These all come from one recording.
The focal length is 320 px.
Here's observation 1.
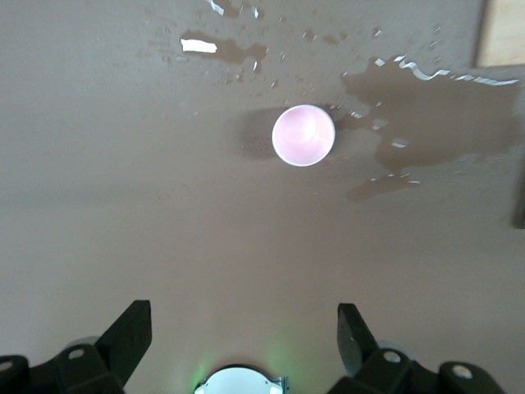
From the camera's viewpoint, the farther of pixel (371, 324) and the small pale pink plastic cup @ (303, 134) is pixel (371, 324).
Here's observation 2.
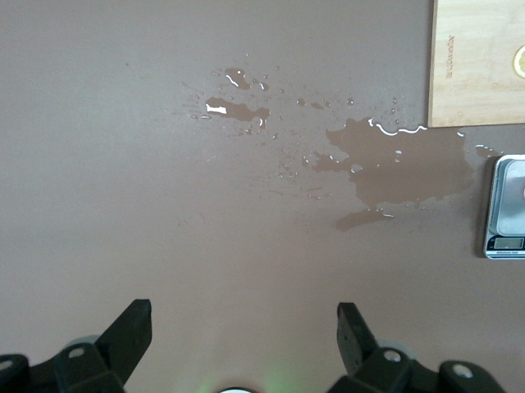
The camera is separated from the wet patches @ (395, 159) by 599 mm.
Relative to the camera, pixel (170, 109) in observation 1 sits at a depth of 464 mm.
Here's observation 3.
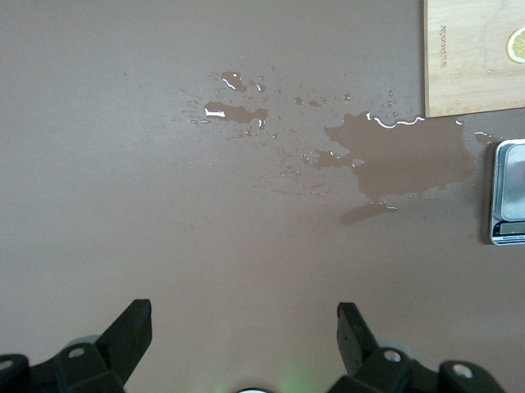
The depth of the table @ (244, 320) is 674 mm.
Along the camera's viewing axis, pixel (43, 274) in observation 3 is 655 mm out.
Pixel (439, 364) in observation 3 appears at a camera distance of 691 mm.
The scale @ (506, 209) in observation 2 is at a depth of 579 mm.
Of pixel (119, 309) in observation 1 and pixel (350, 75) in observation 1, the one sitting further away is pixel (119, 309) in observation 1.
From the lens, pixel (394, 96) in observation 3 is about 583 mm away.
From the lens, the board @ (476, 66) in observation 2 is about 550 mm away.
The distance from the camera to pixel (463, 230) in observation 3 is 634 mm.
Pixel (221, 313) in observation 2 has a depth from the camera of 668 mm.
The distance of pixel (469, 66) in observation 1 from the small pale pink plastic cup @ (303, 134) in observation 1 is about 251 mm.
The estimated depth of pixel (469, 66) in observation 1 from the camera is 440 mm.
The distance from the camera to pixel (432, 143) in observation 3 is 599 mm.
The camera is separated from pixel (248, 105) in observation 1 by 462 mm.
